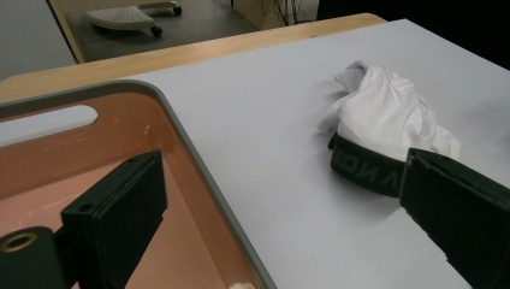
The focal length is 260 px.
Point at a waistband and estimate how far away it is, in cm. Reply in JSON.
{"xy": [362, 164], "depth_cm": 24.5}
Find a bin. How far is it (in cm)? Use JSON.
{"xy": [196, 160], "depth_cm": 17.6}
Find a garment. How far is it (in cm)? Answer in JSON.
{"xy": [390, 114], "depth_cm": 27.2}
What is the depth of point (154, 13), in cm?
191.8
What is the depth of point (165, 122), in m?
0.23
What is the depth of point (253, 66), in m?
0.43
